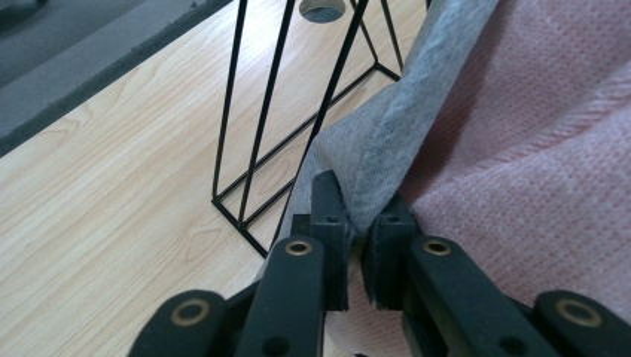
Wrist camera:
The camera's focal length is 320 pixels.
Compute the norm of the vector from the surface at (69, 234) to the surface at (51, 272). 2.8 cm
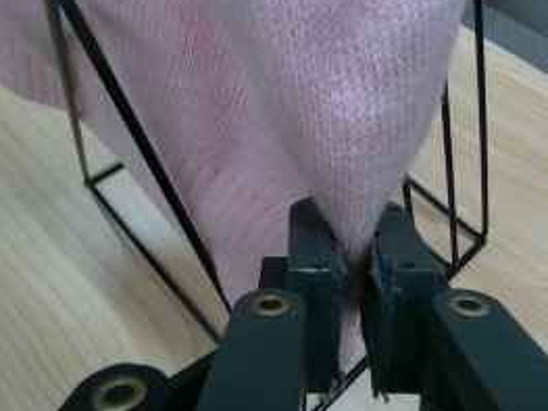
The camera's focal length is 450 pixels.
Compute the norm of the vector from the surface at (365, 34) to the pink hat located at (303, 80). 1.2 cm
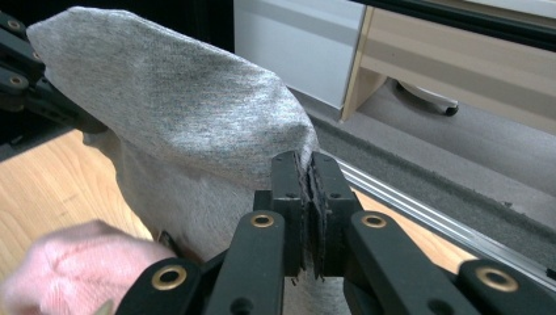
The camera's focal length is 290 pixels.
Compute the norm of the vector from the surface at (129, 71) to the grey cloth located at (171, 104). 1.9 cm
